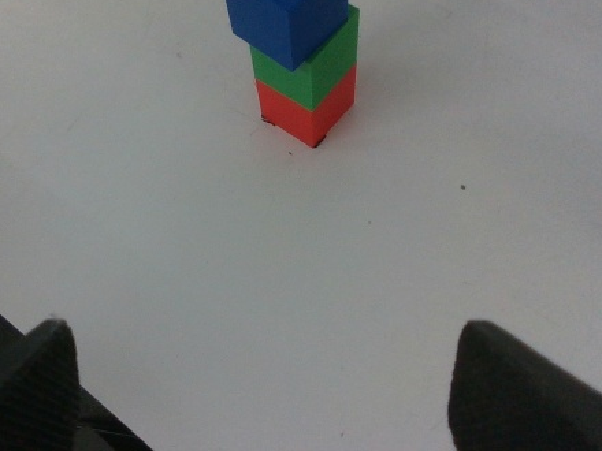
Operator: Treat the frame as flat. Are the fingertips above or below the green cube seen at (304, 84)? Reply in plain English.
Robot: In the frame, the fingertips are below the green cube seen at (304, 84).
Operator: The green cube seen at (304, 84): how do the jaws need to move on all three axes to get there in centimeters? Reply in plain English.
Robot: In gripper coordinates, the offset from the fingertips to the green cube seen at (304, 84) is 3.9 centimeters to the right, 0.6 centimeters up and 29.5 centimeters forward.
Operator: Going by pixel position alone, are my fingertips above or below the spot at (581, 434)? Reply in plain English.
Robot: The fingertips appear above the spot at (581, 434) in the photo.
